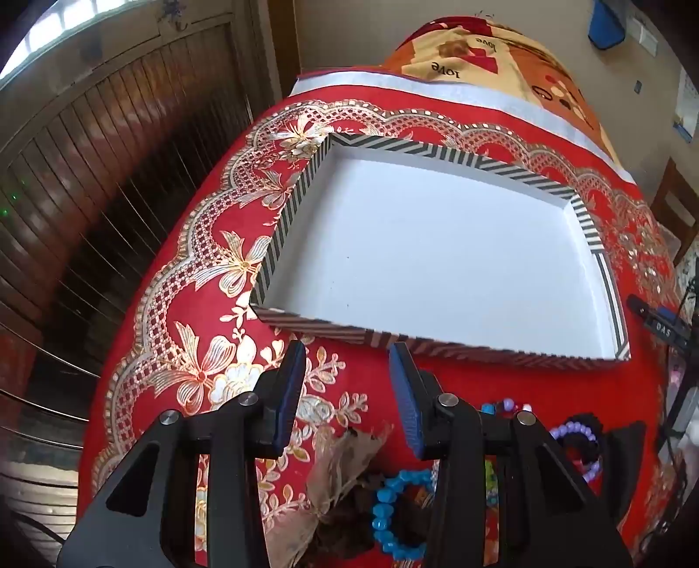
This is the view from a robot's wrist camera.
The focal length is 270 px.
Query: which is nearer, the spot at column 219, row 415 or the spot at column 492, row 359
Result: spot at column 219, row 415
Query: Depth-wise, the spot at column 273, row 193 or the spot at column 495, row 288: which comes first?
Result: spot at column 495, row 288
Query: From this vantage point, how far off is the spot at column 444, row 209 (m)?
Result: 0.257
Query: Estimate the distance from the camera to the spot at column 221, row 309. Use m.
Result: 0.209
